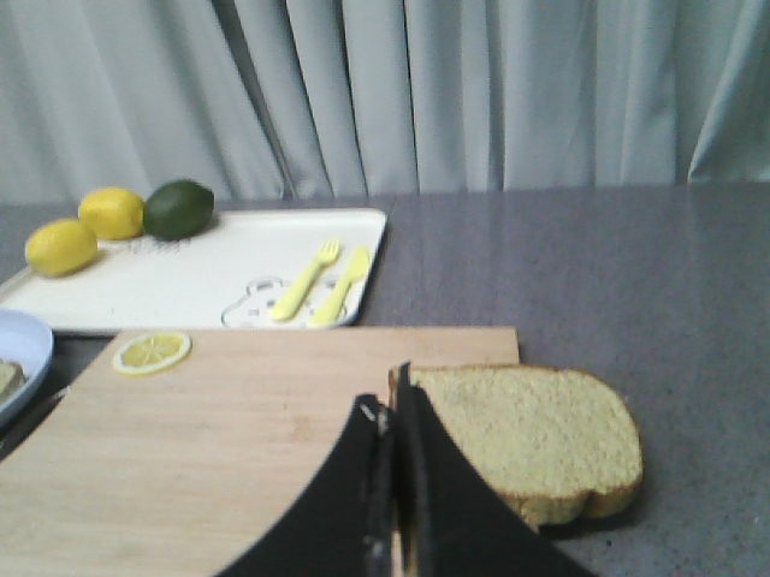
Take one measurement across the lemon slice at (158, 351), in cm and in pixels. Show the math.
Physical span ≈ 6.1 cm
Endpoints: (113, 361), (192, 345)
Apparent span = √((192 − 113)² + (361 − 345)²) = 81 px
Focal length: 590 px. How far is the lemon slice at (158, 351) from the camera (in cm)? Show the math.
Depth = focal length × physical span ÷ apparent span = 590 × 6.1 ÷ 81 = 44.4 cm
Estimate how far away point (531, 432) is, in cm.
34.2
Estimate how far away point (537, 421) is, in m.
0.350
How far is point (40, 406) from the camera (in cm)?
44.2
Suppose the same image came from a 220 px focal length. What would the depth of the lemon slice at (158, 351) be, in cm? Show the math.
Depth = focal length × physical span ÷ apparent span = 220 × 6.1 ÷ 81 = 16.6 cm
